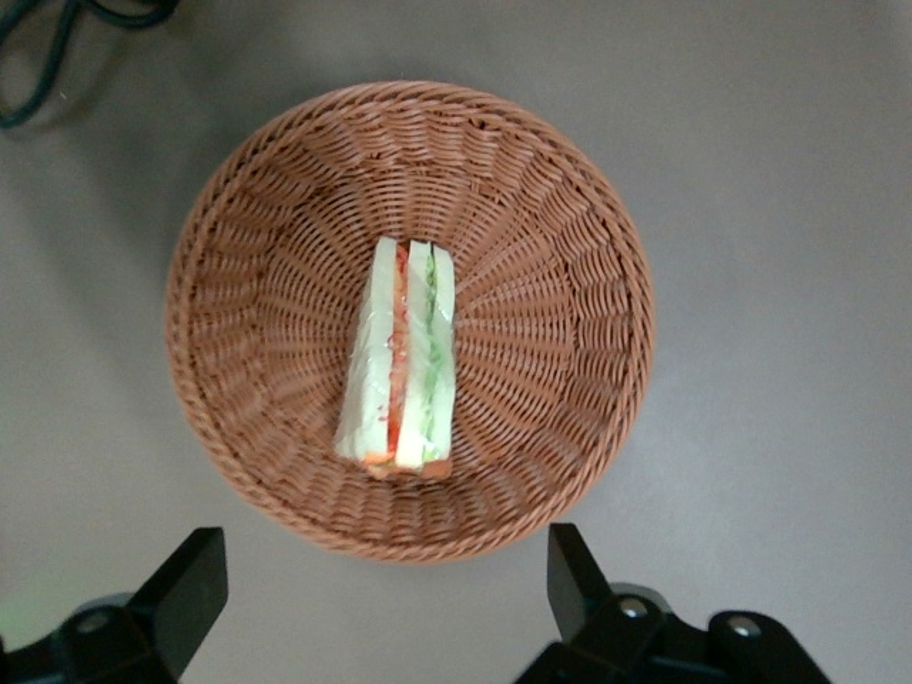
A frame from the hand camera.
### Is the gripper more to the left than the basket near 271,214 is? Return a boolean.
False

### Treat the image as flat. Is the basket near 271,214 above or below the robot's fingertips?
Above

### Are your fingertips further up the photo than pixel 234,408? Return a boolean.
False

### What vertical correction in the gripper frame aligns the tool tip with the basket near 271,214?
0.105 m up

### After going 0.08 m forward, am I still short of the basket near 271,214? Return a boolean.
True

